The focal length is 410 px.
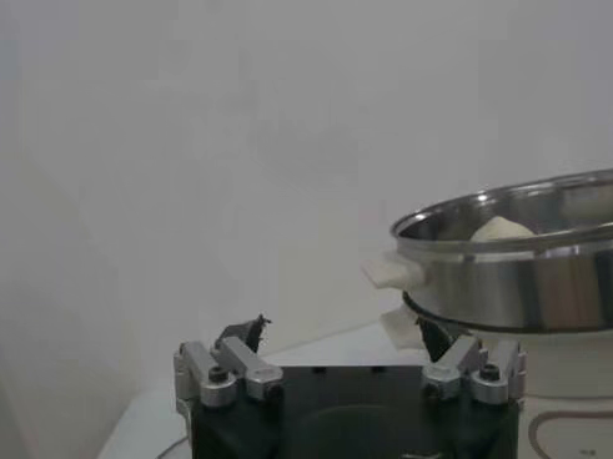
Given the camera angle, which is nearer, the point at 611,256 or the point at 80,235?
the point at 611,256

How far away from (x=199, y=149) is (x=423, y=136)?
1.274ft

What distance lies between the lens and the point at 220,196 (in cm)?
67.9

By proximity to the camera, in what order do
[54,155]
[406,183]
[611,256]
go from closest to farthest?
1. [611,256]
2. [54,155]
3. [406,183]

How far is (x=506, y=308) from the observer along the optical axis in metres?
0.299

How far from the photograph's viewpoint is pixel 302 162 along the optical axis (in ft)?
2.284

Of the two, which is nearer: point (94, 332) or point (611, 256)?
point (611, 256)

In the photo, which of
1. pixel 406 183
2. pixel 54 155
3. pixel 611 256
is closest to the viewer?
pixel 611 256

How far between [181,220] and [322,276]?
0.254 metres

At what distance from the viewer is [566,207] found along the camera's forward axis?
1.609ft

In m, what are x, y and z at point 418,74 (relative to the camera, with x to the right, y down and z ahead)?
(0.198, -0.272, 0.719)

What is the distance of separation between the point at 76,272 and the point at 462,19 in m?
0.781

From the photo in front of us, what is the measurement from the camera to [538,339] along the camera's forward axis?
291 millimetres

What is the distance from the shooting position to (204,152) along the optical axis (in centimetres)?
66.9

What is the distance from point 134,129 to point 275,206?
25.0 cm

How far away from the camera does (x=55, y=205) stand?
64.3cm

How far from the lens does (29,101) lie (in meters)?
0.623

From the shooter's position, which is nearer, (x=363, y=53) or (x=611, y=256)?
(x=611, y=256)

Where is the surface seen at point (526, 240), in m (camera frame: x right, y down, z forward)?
(0.155, 0.007, 0.284)

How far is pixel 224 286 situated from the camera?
27.32 inches

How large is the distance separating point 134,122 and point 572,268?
0.615 meters

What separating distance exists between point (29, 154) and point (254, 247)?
1.200 feet

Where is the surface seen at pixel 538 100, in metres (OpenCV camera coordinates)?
(0.442, -0.245, 0.768)
